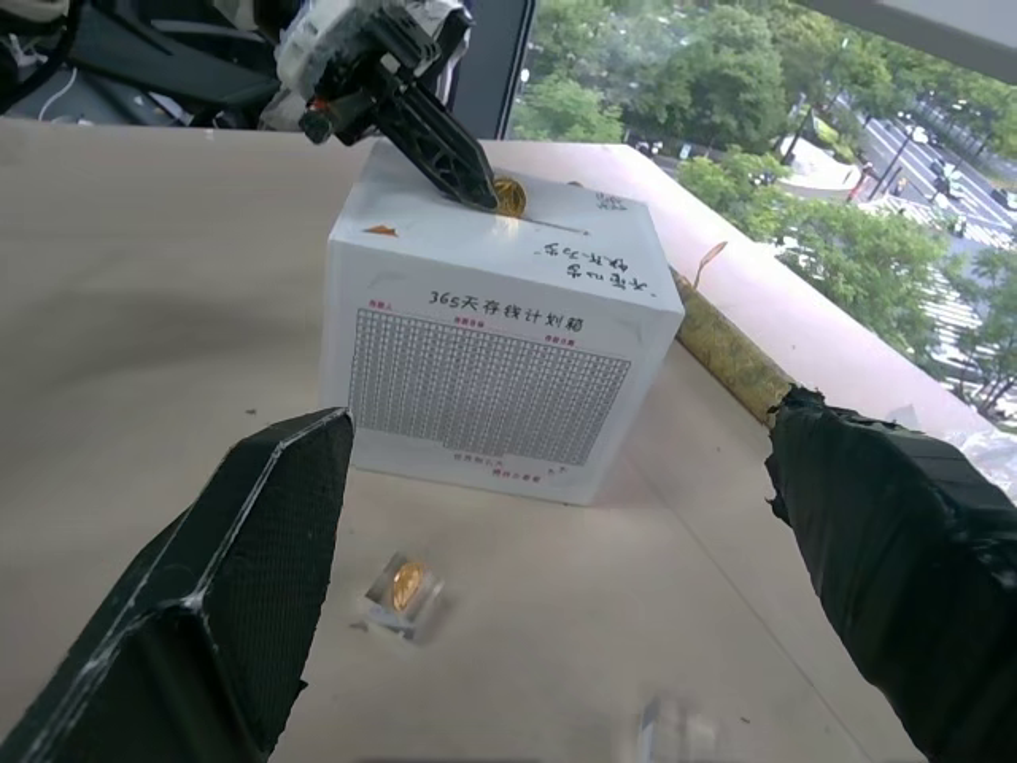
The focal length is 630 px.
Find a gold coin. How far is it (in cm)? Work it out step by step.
Position in the image: (407, 579)
Endpoints: (392, 603), (418, 563)
Apparent size = sqrt((418 - 392)^2 + (603 - 563)^2) = 48 px
True size ≈ 2.3 cm
Distance from the camera = focal length * true size / apparent size = 630 * 2.3 / 48 = 30.2 cm
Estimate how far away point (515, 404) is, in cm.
33.2
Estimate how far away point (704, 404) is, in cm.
45.9
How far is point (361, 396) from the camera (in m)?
0.33
